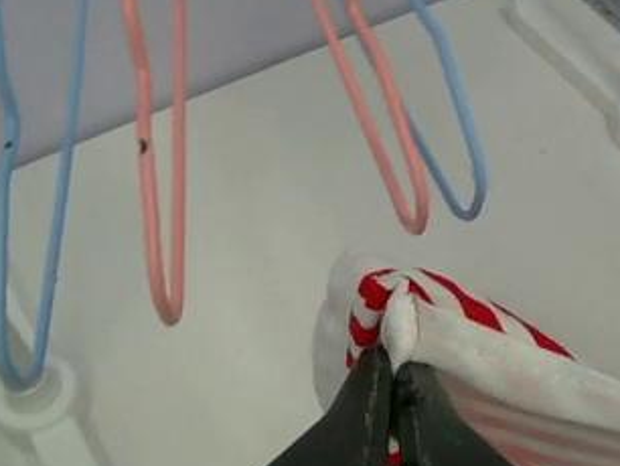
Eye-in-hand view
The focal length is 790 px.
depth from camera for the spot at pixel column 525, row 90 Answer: 702 mm from the camera.
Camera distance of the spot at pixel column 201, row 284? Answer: The spot at pixel column 201, row 284 sits about 604 mm away.
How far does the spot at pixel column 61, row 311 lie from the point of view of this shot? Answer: Approximately 601 mm.
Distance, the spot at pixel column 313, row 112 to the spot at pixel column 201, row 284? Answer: It's about 195 mm.
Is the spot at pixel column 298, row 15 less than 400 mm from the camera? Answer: Nope
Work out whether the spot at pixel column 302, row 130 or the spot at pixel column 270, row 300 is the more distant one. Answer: the spot at pixel column 302, row 130
